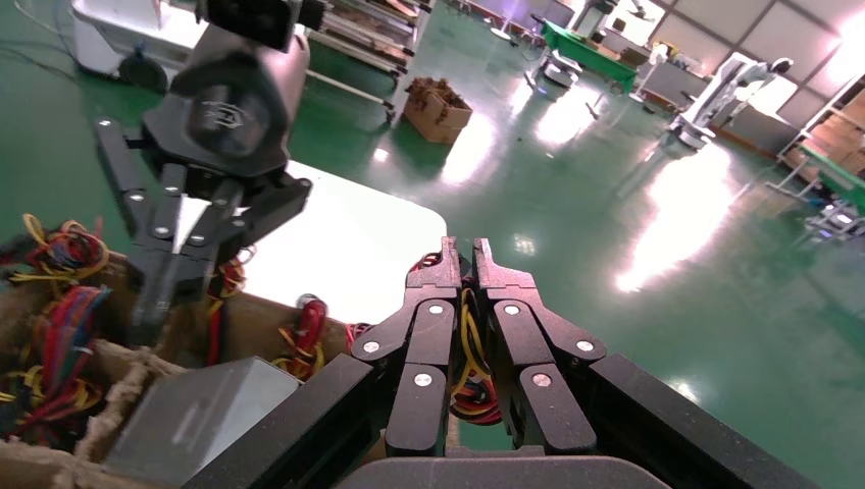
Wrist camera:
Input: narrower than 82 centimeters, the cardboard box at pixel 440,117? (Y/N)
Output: Y
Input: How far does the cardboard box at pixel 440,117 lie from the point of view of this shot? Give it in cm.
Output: 294 centimeters
